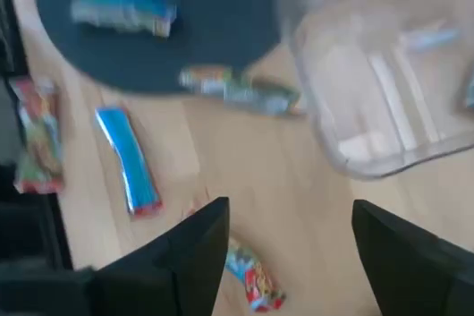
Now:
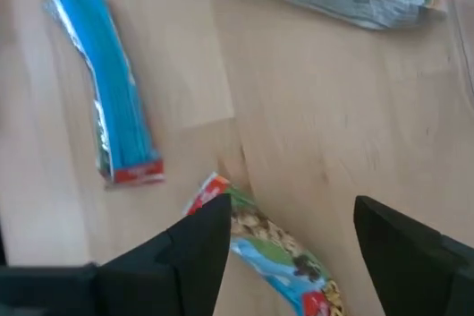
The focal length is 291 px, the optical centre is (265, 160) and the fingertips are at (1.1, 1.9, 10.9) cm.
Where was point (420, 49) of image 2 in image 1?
[302, 125]
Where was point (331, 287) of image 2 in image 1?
[258, 266]
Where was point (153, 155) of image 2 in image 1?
[155, 198]
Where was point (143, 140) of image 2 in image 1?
[149, 190]
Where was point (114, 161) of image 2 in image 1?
[133, 203]
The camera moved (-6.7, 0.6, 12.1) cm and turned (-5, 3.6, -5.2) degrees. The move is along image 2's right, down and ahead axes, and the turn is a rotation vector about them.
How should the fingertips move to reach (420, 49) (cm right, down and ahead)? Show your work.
In image 1: (302, 125)
Lens distortion: small
Without the rotation = (302, 125) rotated by (5, -3.6, 5.2) degrees = (288, 102)
Disparity in x = 288 − 420 = -132 px
Pixels from centre = 288 − 265 = 23 px
Depth = (focal length × move right − pixels from centre × move ahead) ÷ disparity = (291 × (-6.7) − 23 × 12.1) ÷ (-132) = (-1949.7 − 278.3) ÷ (-132) = -2228 ÷ (-132) = 16.9 cm
Right of the camera = (x − centre x) × depth ÷ focal length = (420 − 265) × 16.9 ÷ 291 = 9.0 cm
Down from the camera = (y − centre y) × depth ÷ focal length = (49 − 160) × 16.9 ÷ 291 = -6.4 cm
From the fingertips = (right, down, depth) − fingertips = (9.0, -6.4, 16.9) − (1.1, 1.9, 10.9) = (7.9, -8.3, 6.0) cm
Between the fingers? no
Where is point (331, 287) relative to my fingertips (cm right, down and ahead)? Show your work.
In image 1: (258, 266)
Lens distortion: small
Without the rotation = (258, 266) rotated by (5, -3.6, 5.2) degrees = (232, 237)
Disparity in x = 232 − 331 = -99 px
Pixels from centre = 232 − 265 = -33 px
Depth = (focal length × move right − pixels from centre × move ahead) ÷ disparity = (291 × (-6.7) − (-33) × 12.1) ÷ (-99) = (-1949.7 − (-399.3)) ÷ (-99) = -1550.4 ÷ (-99) = 15.7 cm
Right of the camera = (x − centre x) × depth ÷ focal length = (331 − 265) × 15.7 ÷ 291 = 3.6 cm
Down from the camera = (y − centre y) × depth ÷ focal length = (287 − 160) × 15.7 ÷ 291 = 6.9 cm
From the fingertips = (right, down, depth) − fingertips = (3.6, 6.9, 15.7) − (1.1, 1.9, 10.9) = (2.5, 5.0, 4.8) cm
Between the fingers? no
